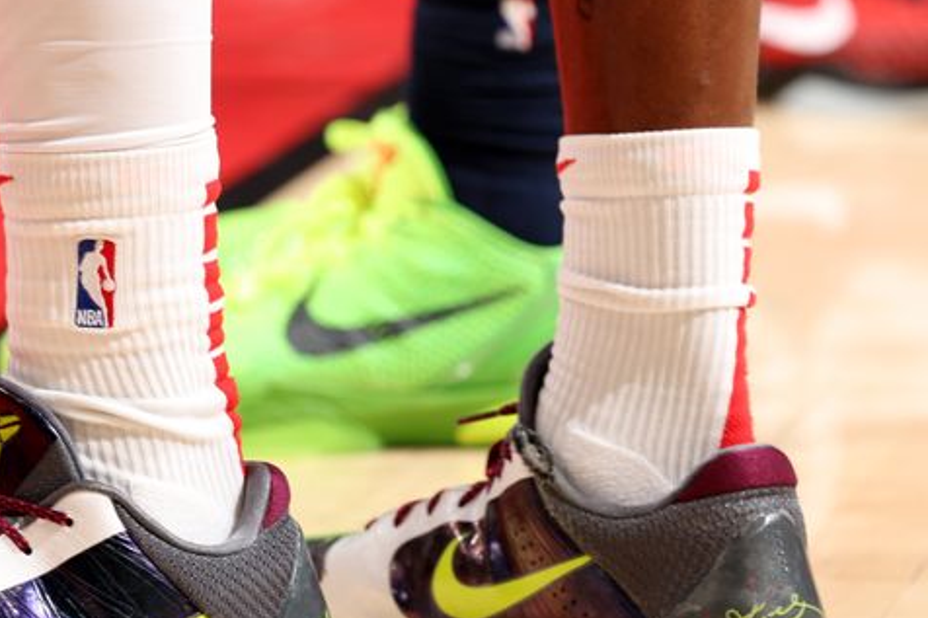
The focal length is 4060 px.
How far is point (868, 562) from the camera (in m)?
1.805
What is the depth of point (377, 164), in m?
2.116
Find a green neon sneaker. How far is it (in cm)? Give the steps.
Position in the image: (379, 305)
Endpoints: (231, 367), (554, 246)
Span in pixels = √((554 - 231)² + (367 - 246)²) = 345 px
True span ≈ 17.4 cm
Depth = focal length · true span / span in pixels = 4060 · 17.4 / 345 = 204.8 cm
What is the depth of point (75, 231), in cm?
151.0
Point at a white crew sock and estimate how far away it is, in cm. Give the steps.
Position in the image: (650, 309)
Endpoints: (626, 503), (673, 133)
Span in pixels = √((673 - 626)² + (503 - 133)²) = 373 px
True span ≈ 14.3 cm
Depth = focal length · true span / span in pixels = 4060 · 14.3 / 373 = 155.7 cm
